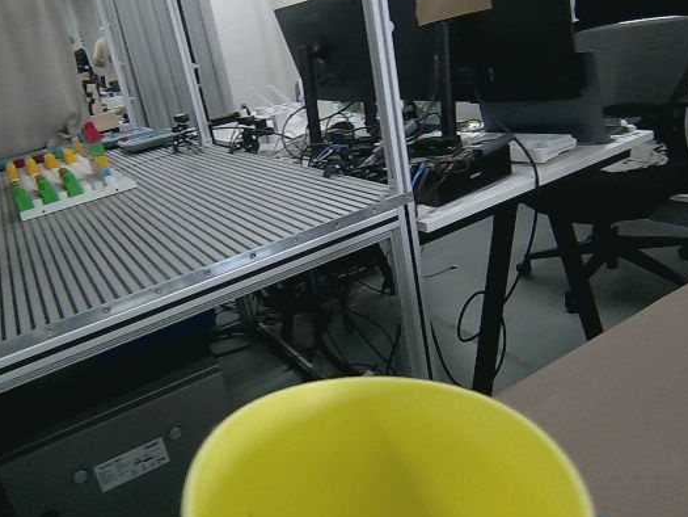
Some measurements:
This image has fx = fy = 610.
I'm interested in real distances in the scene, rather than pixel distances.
Distance between the spot at pixel [586, 162] and the spot at pixel [336, 175] please Answer: ~1.8 feet
Distance between the spot at pixel [261, 276] and the spot at pixel [434, 54] please Answer: ~2.8 feet
Distance between the spot at pixel [640, 382] and the spot at pixel [480, 38] please Answer: ~3.9 feet
Which is nearer in depth, the spot at pixel [434, 54] or the spot at pixel [279, 261]? Answer: the spot at pixel [279, 261]
Looking at this photo, is the spot at pixel [480, 38] or the spot at pixel [640, 382] farther from where the picture was taken? Answer: the spot at pixel [480, 38]
What's the z-distance of the spot at pixel [261, 276] from the camera? Answer: ~3.3 feet
